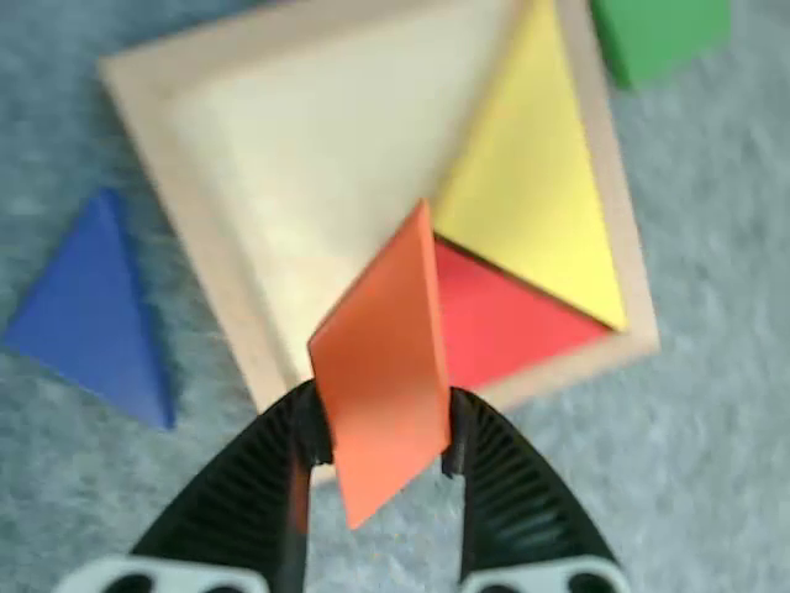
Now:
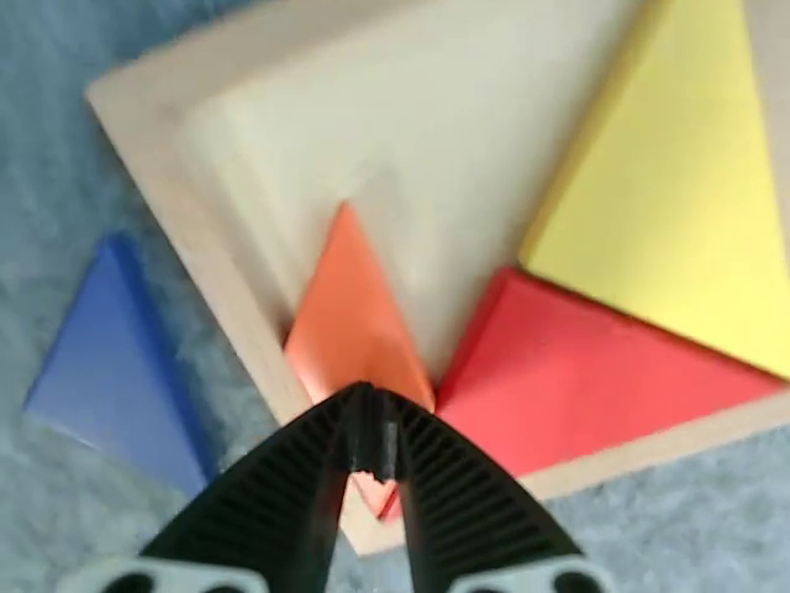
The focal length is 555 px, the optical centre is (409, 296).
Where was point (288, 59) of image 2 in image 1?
[269, 62]
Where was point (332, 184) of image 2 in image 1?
[292, 161]
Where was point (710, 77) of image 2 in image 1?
[557, 104]
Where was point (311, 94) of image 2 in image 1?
[282, 92]
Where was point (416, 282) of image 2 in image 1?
[353, 244]
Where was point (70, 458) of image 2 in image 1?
[27, 400]
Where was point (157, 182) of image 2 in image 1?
[155, 144]
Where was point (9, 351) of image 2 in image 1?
out of view
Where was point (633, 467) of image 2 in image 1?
[514, 398]
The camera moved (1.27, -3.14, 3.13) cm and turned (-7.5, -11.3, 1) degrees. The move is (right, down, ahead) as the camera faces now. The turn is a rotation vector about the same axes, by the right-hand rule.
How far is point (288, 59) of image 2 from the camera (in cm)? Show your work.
Match in image 1: (269, 62)
Lens distortion: small
Without the rotation = (269, 62) rotated by (7.5, 11.3, -1) degrees = (371, -18)
Disparity in x = 371 - 288 = 83 px
Pixels from centre = 371 - 409 = -38 px
Depth = (focal length * move right - pixels from centre * move ahead) / disparity = (555 * 1.27 - (-38) * 3.13) / 83 = (704.85 - (-118.94)) / 83 = 823.79 / 83 = 9.9 cm
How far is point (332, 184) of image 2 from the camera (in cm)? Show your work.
Match in image 1: (292, 161)
Lens distortion: small
Without the rotation = (292, 161) rotated by (7.5, 11.3, -1) degrees = (398, 86)
Disparity in y = 86 - 184 = -98 px
Pixels from centre = 86 - 296 = -210 px
Depth = (focal length * move down - pixels from centre * move ahead) / disparity = (555 * (-3.14) - (-210) * 3.13) / (-98) = (-1742.7 - (-657.3)) / (-98) = -1085.4 / (-98) = 11.1 cm
